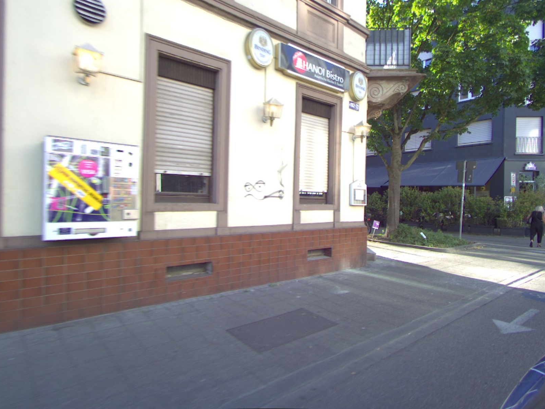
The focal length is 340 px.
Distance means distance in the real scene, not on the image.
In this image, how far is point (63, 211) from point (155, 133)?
153cm

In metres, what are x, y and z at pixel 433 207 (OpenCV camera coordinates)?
(8.89, 0.18, 18.72)

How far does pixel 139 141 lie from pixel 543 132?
2344 centimetres

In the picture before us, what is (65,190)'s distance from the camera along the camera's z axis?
11.4ft

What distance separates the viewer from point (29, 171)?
11.9 feet

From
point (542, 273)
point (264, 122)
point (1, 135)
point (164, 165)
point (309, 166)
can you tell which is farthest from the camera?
point (542, 273)

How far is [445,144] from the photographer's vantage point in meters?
22.4

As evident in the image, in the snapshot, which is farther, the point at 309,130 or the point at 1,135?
the point at 309,130

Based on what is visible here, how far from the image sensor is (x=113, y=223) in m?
3.80

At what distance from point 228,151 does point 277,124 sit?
1160mm

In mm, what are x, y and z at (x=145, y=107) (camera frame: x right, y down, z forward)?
(-1655, -1216, 4363)

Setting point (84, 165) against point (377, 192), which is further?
point (377, 192)

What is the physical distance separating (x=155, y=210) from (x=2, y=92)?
6.60 ft

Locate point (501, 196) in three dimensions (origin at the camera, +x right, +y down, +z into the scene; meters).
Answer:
(11.11, -0.37, 16.53)

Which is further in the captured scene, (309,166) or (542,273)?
(542,273)

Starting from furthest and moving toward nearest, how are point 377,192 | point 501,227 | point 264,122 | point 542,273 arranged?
point 377,192, point 501,227, point 542,273, point 264,122

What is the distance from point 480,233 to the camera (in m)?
16.8

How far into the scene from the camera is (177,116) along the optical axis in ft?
15.8

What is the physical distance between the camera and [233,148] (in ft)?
17.5

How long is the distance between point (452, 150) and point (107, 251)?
2297cm

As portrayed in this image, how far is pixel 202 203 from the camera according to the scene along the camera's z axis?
4958mm

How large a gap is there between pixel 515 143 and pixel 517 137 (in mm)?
379

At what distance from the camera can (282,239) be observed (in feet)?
19.2
